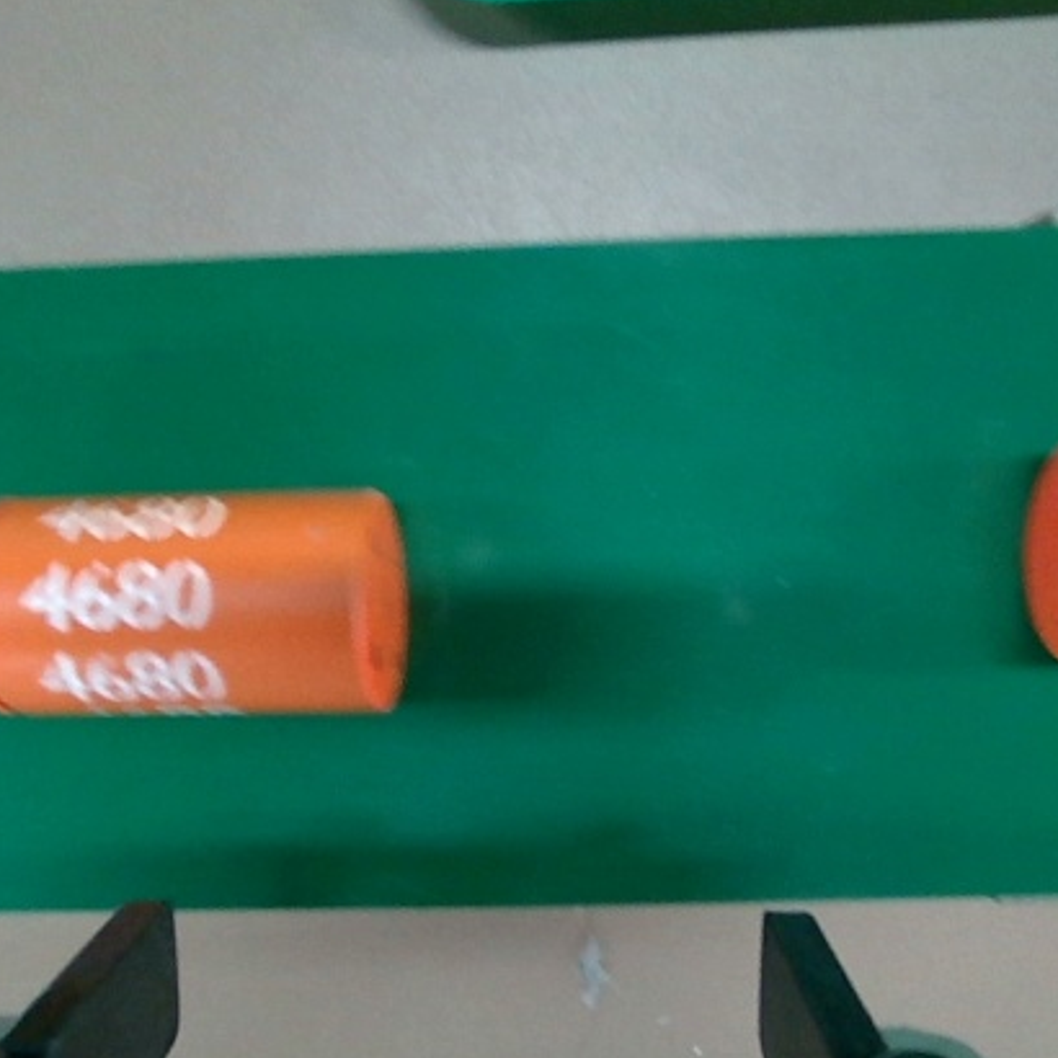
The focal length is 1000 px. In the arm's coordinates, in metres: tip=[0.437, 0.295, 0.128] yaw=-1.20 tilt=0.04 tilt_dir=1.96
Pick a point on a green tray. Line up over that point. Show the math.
Green tray: pixel (710, 483)
Where the gripper would land: (505, 801)
Gap right in the image ≈ 0.046 m
Gap up in the image ≈ 0.071 m
Image right, in the arm's axes = (cos(yaw), sin(yaw)) = (cos(-1.20), sin(-1.20)) = (0.362, -0.932)
Image up, in the arm's axes = (-sin(yaw), cos(yaw)) = (0.932, 0.362)
Move = gap right * image right + gap up * image up = 0.046 * (0.362, -0.932) + 0.071 * (0.932, 0.362) = (0.083, -0.017) m
Goal = tip + move = (0.437, 0.295) + (0.083, -0.017) = (0.520, 0.278) m
Distance to move = sqrt(0.083^2 + (-0.017)^2) = 0.085 m
Already lined up (within 0.02 m)? 0.085 >= 0.02, so no
